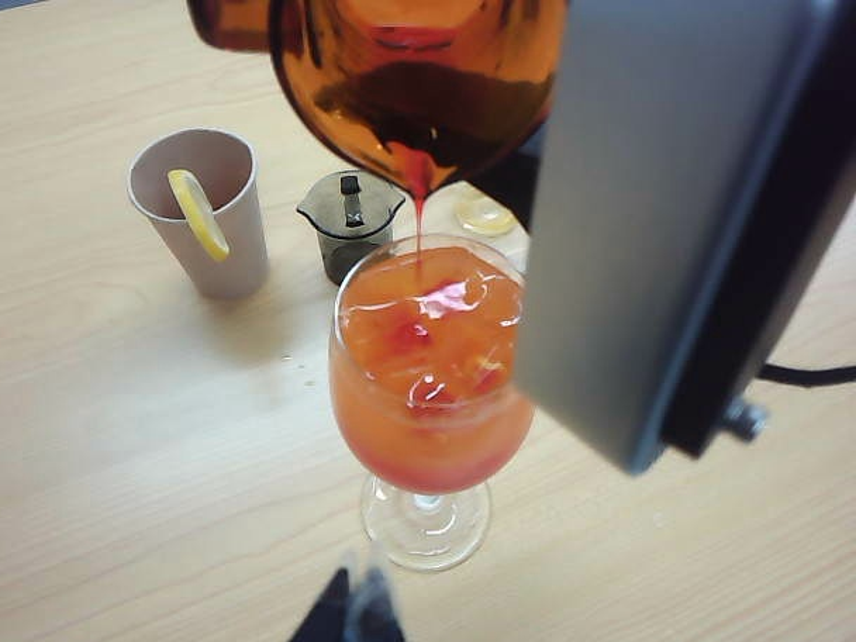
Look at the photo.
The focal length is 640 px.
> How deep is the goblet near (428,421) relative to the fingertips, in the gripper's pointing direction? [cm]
8.5cm
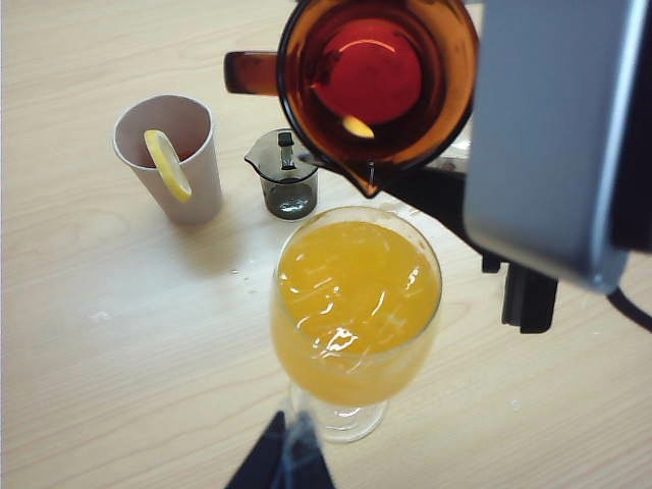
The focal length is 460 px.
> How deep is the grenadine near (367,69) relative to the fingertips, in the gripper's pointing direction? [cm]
10.0cm
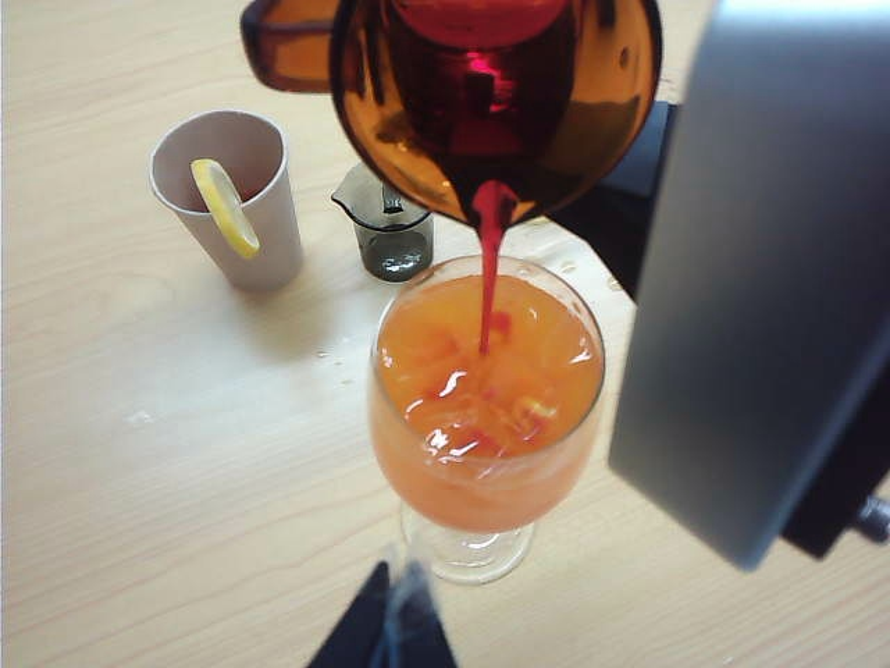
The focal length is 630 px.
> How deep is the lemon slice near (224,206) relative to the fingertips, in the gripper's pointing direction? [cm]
22.8cm
